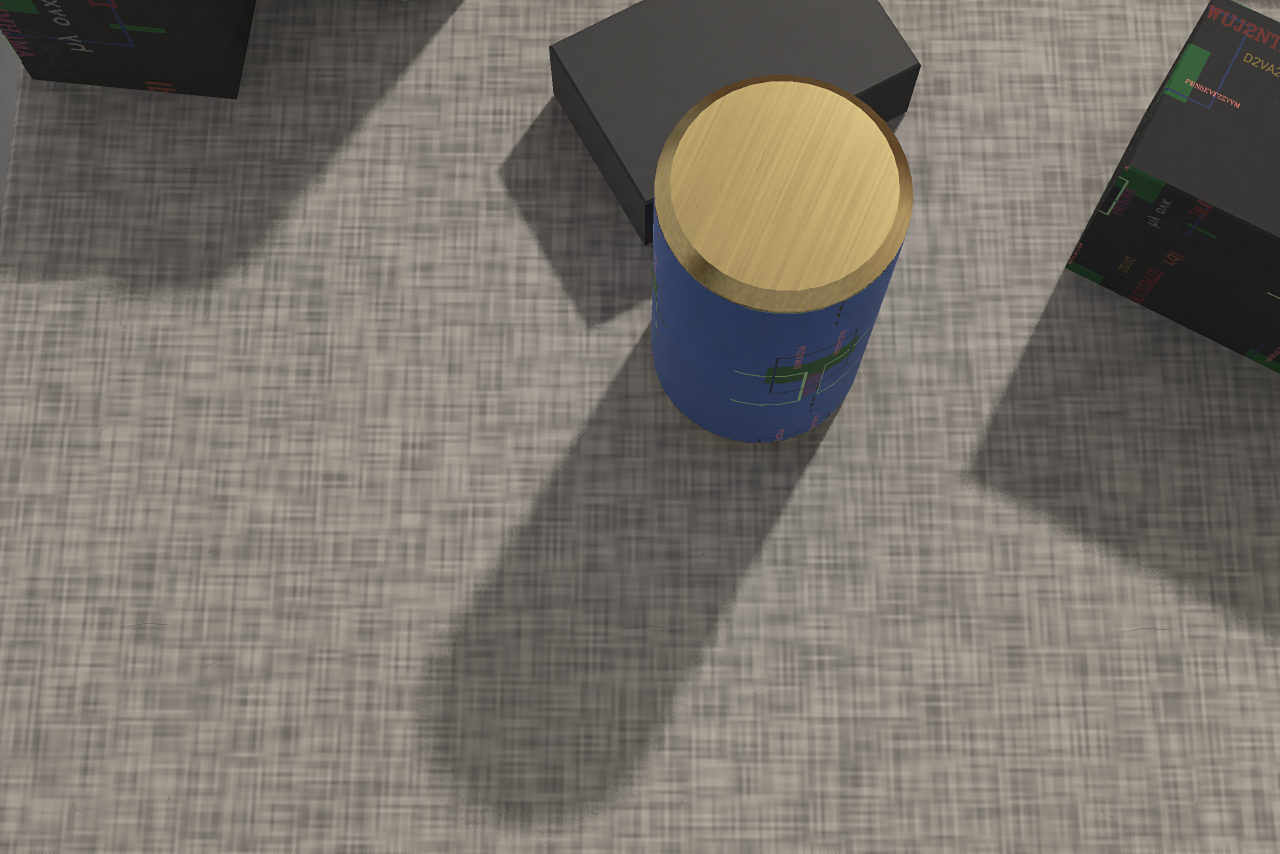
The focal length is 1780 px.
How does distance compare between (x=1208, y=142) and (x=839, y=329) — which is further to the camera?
(x=1208, y=142)

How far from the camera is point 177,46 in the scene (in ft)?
1.836

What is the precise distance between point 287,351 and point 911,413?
7.81 inches

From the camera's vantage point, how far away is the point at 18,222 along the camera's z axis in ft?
1.898

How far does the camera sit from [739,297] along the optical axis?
44.3 centimetres

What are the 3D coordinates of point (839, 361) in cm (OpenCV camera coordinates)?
(5.6, -1.8, 49.7)

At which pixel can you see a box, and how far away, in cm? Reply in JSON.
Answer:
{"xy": [702, 53], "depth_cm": 56.0}

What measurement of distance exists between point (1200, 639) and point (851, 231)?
0.187 metres

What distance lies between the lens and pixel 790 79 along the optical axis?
45.9 centimetres

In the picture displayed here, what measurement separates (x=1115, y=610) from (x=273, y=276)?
11.20 inches

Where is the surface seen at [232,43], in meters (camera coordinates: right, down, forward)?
(-0.133, -0.125, 0.579)

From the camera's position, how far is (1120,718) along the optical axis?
0.531 m

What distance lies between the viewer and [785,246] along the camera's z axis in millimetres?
444

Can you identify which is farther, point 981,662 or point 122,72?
point 122,72

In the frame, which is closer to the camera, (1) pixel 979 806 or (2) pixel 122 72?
(1) pixel 979 806

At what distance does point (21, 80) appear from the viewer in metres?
0.594

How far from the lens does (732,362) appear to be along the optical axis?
48.6 centimetres

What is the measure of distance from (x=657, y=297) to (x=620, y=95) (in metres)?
0.089
